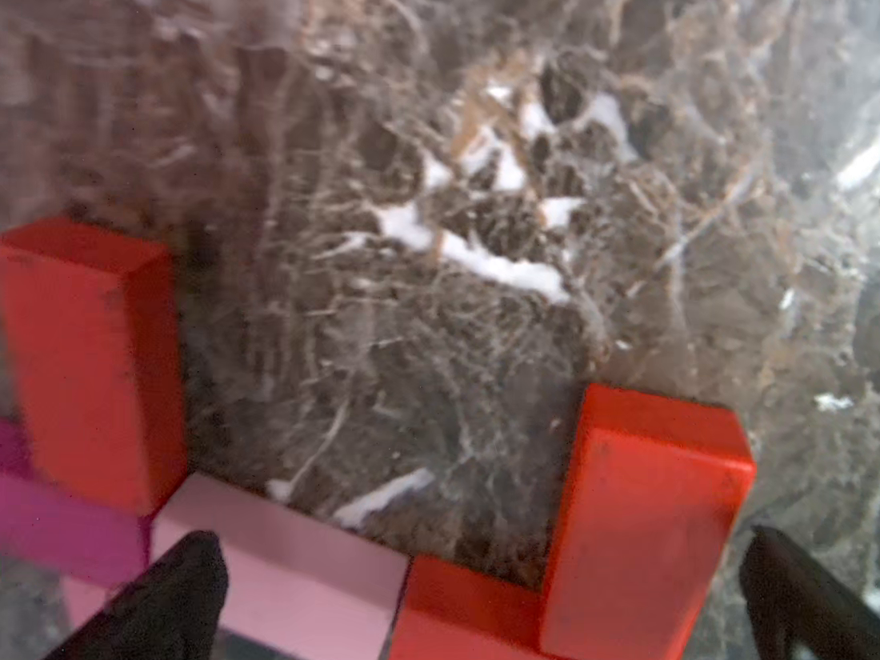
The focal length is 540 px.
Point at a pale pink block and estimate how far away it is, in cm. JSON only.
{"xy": [300, 578], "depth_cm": 12.5}
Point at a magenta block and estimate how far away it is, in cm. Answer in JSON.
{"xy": [16, 502], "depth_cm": 13.4}
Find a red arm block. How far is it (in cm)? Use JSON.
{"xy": [92, 362], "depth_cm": 11.1}
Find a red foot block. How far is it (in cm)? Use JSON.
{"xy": [640, 530], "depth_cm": 10.2}
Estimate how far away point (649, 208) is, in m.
0.094
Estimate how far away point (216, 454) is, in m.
0.137
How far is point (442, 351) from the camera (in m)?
0.113
